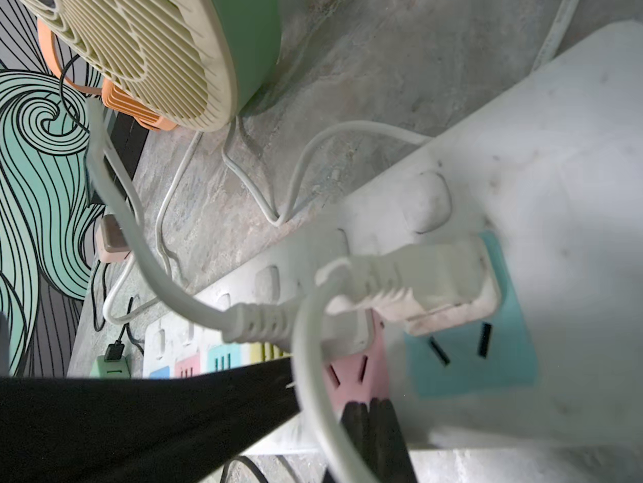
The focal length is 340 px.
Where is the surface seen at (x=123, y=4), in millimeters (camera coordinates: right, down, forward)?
(-95, -108, 174)

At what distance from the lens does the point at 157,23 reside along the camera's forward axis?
174 millimetres

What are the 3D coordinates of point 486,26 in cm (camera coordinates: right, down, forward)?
(6.6, -8.0, 12.6)

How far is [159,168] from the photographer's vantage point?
1.376 feet

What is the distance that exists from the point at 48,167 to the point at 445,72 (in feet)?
2.240

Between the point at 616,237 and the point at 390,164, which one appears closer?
the point at 616,237

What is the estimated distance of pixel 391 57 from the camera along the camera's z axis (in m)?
0.164

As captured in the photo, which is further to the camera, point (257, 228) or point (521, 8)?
point (257, 228)

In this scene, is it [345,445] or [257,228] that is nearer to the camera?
[345,445]

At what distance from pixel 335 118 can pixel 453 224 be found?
114 millimetres

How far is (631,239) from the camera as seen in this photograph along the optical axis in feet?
0.212

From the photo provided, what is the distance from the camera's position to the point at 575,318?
2.86 inches

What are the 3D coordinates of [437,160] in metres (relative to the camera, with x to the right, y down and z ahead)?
(0.038, -0.024, 0.105)

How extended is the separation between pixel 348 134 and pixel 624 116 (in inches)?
4.99

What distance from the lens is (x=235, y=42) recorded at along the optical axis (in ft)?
0.565

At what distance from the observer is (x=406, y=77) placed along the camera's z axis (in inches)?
6.07

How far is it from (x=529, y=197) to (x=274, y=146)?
18.2 cm

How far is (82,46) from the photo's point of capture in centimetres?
24.0

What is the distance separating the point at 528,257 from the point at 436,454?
3.18 inches

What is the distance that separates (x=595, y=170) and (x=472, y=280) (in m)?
0.037

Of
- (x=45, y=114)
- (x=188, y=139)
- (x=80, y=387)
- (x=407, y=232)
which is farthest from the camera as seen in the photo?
(x=45, y=114)

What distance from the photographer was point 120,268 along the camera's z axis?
0.474m

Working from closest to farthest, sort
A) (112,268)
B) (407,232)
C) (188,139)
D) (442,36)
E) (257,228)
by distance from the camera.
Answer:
1. (407,232)
2. (442,36)
3. (257,228)
4. (188,139)
5. (112,268)
